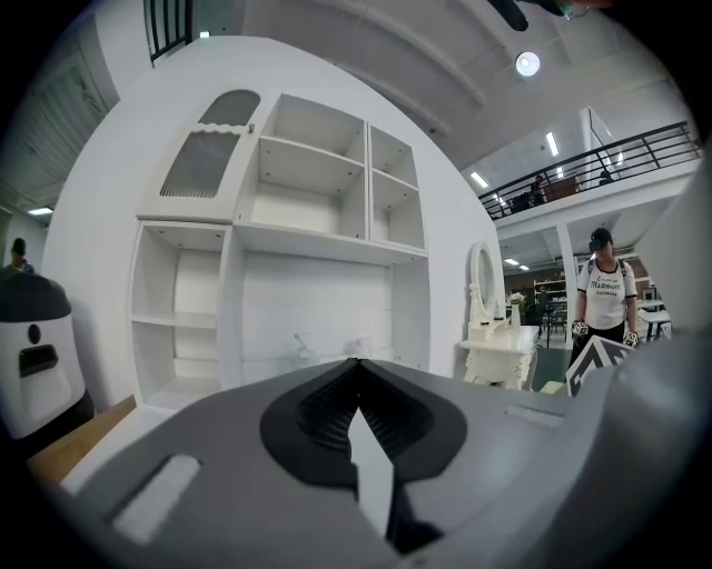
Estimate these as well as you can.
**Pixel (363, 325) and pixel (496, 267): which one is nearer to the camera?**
pixel (363, 325)

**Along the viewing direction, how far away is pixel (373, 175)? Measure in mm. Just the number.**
594

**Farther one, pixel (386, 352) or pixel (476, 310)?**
pixel (476, 310)

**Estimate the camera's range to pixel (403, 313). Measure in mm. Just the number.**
765

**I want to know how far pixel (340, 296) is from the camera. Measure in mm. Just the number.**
724

